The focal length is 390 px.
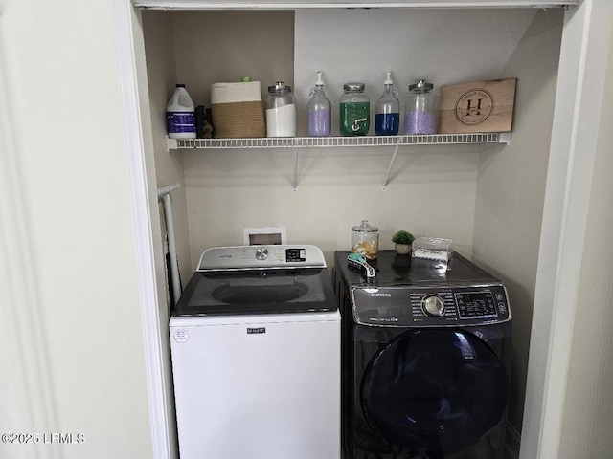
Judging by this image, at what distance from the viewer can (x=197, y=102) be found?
79.4 inches

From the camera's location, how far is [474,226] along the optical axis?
226cm

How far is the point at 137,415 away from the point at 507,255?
5.85 ft

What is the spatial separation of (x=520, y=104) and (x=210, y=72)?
1.50 metres

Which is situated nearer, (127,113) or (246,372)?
(127,113)

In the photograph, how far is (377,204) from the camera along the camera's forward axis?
2.21 m

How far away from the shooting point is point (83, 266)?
1.34m

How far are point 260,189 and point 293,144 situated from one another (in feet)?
1.23

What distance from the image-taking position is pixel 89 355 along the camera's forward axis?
140cm

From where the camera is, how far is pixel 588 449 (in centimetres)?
147

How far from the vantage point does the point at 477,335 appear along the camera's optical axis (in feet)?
5.06

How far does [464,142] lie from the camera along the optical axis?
1.88 metres

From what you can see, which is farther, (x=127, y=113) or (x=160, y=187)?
(x=160, y=187)

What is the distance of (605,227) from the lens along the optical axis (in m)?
1.29

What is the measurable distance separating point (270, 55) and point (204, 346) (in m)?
1.43

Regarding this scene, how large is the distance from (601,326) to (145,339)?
1.60 m

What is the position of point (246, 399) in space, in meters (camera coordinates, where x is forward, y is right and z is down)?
(1.50, -0.23, 0.65)

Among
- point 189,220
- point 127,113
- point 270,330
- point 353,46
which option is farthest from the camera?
point 189,220

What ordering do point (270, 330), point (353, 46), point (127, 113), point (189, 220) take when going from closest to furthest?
1. point (127, 113)
2. point (270, 330)
3. point (353, 46)
4. point (189, 220)

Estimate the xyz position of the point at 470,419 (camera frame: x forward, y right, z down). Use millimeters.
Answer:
(1627, 681, 789)

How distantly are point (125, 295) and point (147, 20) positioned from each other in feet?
3.59

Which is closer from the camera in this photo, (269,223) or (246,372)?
(246,372)

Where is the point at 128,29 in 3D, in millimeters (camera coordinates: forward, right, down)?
(1173, -531, -600)
